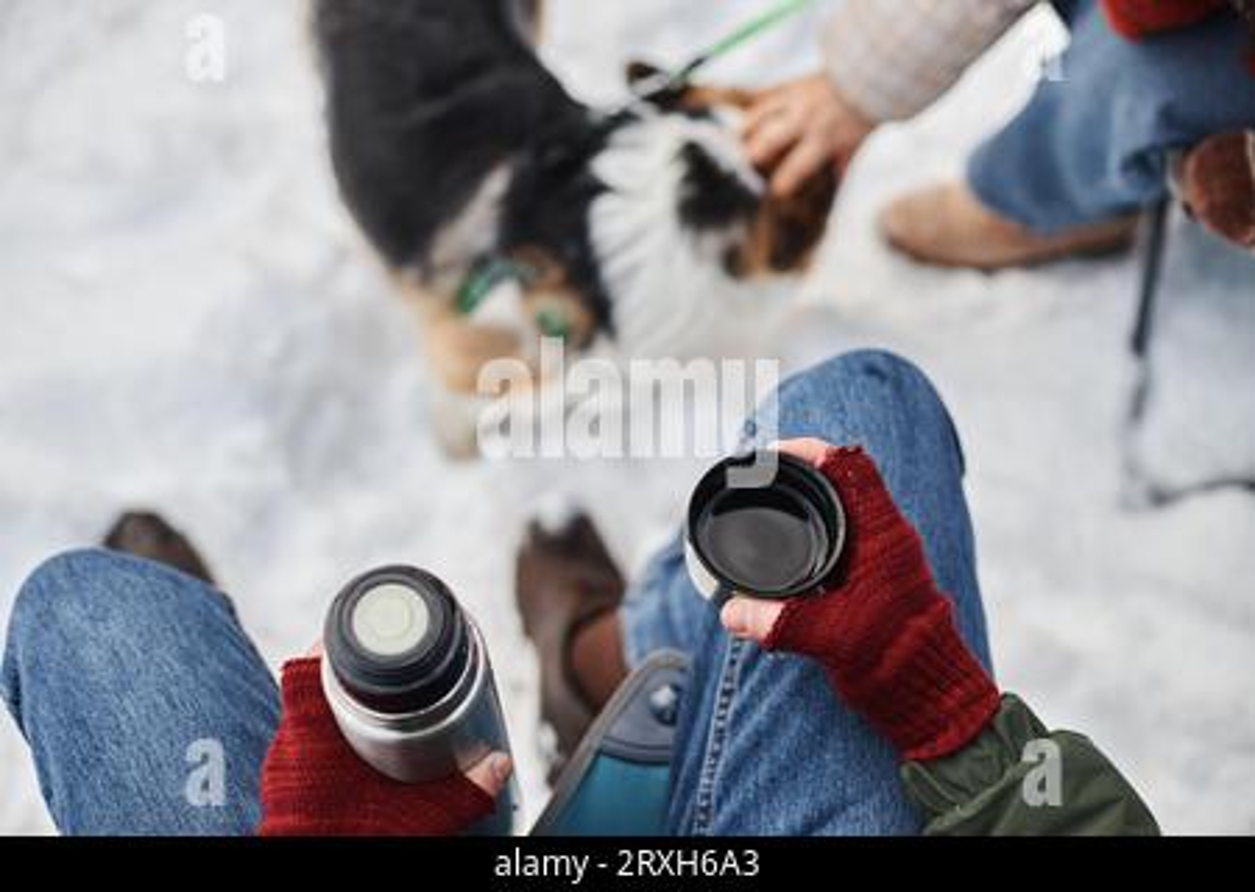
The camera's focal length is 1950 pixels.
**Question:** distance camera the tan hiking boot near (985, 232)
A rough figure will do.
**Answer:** It's roughly 1.8 m from the lens.

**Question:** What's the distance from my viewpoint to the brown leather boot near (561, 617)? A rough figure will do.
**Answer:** 1.7 m from the camera.

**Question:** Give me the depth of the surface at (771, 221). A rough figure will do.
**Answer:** It's 1.8 m away.

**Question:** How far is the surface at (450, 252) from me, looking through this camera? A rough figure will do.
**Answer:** That's 1.7 m.

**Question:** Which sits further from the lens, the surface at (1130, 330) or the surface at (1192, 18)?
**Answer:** My answer is the surface at (1130, 330).

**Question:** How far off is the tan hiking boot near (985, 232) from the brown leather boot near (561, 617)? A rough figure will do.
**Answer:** roughly 0.5 m

